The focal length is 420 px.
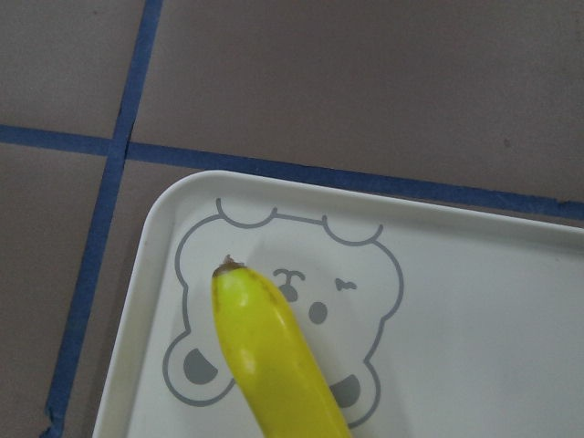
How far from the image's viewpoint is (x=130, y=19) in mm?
240

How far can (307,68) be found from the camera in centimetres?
23.5

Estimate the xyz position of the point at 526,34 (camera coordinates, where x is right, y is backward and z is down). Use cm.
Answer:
(13.4, -24.2, -10.7)

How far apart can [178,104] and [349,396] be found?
17.2 cm

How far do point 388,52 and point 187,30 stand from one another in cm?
11.4

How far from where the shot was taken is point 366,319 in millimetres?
205

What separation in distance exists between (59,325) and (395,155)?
188mm

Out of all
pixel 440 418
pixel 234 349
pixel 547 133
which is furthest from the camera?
pixel 547 133

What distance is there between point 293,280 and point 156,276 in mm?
67

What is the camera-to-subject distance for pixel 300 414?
0.535 ft

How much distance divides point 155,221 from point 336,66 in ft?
0.42

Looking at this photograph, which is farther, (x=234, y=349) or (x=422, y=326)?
(x=422, y=326)

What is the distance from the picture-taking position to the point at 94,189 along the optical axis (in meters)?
0.22

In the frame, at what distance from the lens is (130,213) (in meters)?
0.22

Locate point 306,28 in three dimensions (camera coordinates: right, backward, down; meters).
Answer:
(0.008, -0.241, -0.109)

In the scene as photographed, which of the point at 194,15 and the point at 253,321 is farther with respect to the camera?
the point at 194,15

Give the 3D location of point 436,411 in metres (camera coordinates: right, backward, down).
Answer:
(0.067, -0.197, 0.088)

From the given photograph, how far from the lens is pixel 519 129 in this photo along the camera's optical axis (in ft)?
0.75

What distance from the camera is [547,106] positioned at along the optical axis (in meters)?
0.23

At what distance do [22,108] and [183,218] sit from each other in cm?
11.0

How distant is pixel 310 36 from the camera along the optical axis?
240 millimetres

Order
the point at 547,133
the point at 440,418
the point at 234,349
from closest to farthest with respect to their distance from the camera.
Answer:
the point at 234,349 → the point at 440,418 → the point at 547,133

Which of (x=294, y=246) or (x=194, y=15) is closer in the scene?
(x=294, y=246)
